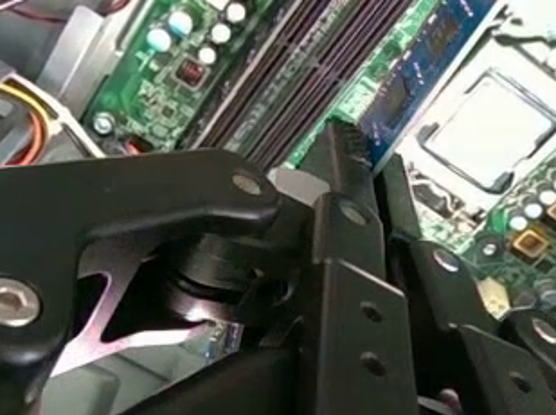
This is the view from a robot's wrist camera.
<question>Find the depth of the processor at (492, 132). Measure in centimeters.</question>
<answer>About 24.6 cm from the camera.</answer>
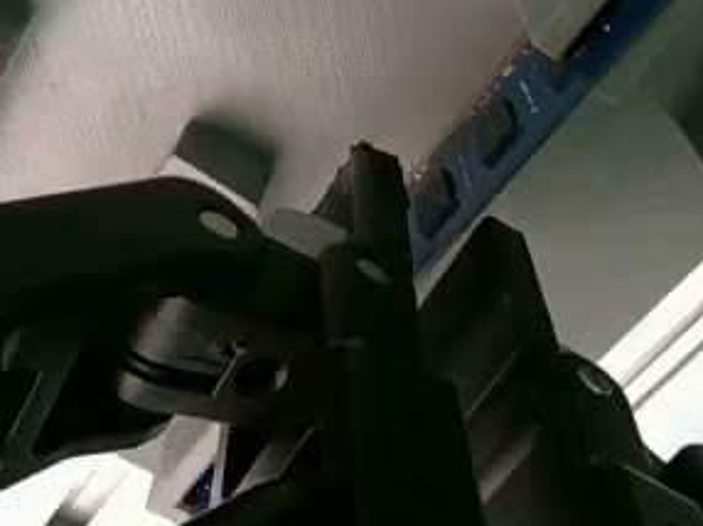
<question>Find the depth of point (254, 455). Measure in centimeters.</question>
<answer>About 11.4 cm from the camera.</answer>
